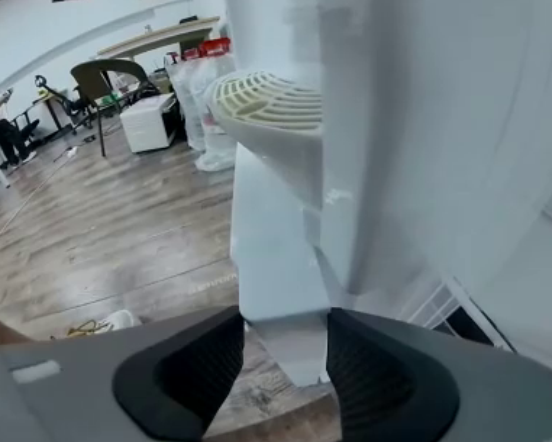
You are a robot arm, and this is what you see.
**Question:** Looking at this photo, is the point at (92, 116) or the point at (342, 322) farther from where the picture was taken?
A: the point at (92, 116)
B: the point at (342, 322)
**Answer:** A

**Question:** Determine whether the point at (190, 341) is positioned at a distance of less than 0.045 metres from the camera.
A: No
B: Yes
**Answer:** A

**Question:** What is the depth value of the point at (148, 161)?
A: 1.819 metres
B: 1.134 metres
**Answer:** B

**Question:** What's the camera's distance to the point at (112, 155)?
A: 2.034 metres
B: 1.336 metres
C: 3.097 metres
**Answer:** B

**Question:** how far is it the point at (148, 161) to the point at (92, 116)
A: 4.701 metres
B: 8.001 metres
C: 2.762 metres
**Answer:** C

